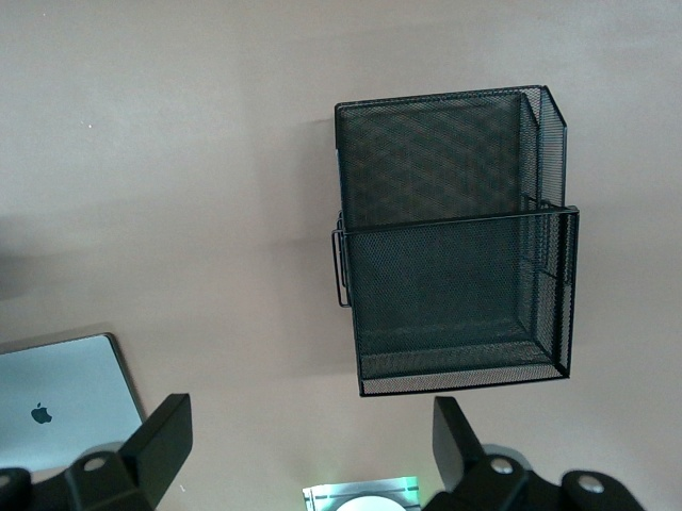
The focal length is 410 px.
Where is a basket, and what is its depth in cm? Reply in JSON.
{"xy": [455, 233], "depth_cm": 58.1}
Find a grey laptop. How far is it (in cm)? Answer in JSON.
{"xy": [67, 396], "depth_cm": 64.4}
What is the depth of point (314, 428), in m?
0.673
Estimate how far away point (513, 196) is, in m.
0.568
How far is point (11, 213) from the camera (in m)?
0.575
